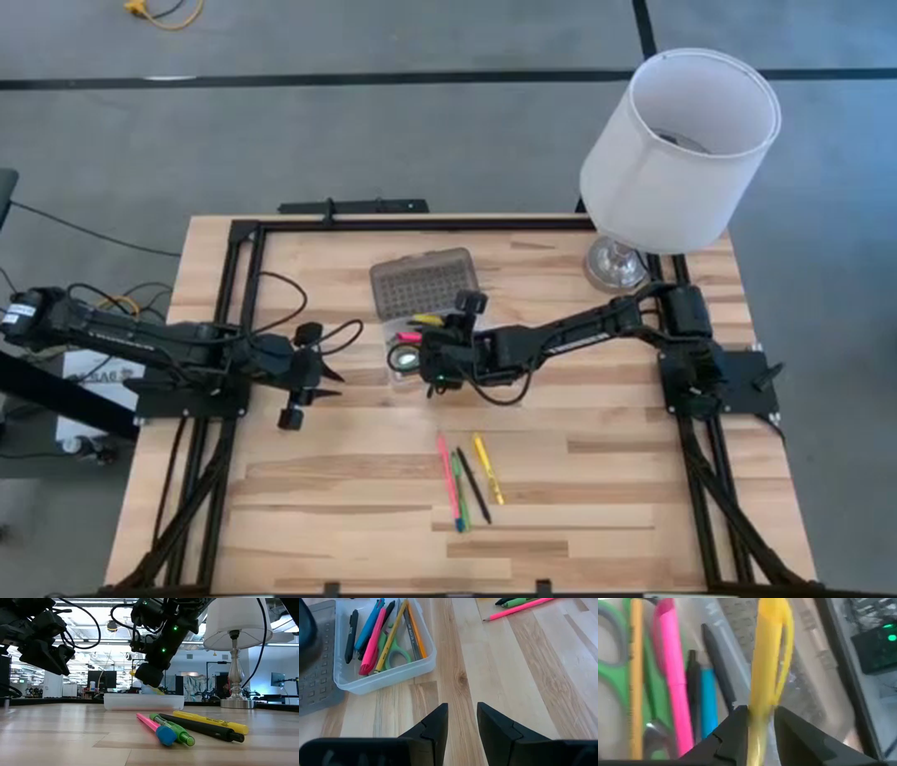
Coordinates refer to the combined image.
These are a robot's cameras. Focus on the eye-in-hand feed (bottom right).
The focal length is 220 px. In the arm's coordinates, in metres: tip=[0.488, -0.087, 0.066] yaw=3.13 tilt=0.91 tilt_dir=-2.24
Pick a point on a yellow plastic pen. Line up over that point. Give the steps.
Yellow plastic pen: at (769, 654)
Where the gripper would land: (699, 724)
Offset right in the picture: about -0.014 m (measured in the arm's xy plane; from this camera angle, the point appears right of the landing spot)
Offset up in the picture: about 0.022 m
Picture right, in the arm's axes = (cos(yaw), sin(yaw)) = (cos(3.13), sin(3.13)) = (-1.000, 0.012)
Picture up, in the arm's axes = (-sin(yaw), cos(yaw)) = (-0.012, -1.000)
Move = offset right * picture right + offset up * picture up = -0.014 * (-1.000, 0.012) + 0.022 * (-0.012, -1.000) = (0.014, -0.022) m
New position = tip + move = (0.488, -0.087) + (0.014, -0.022) = (0.502, -0.109) m
Distance to move = sqrt(0.014^2 + (-0.022)^2) = 0.026 m
Already lined up (within 0.02 m)? 0.026 >= 0.02, so no
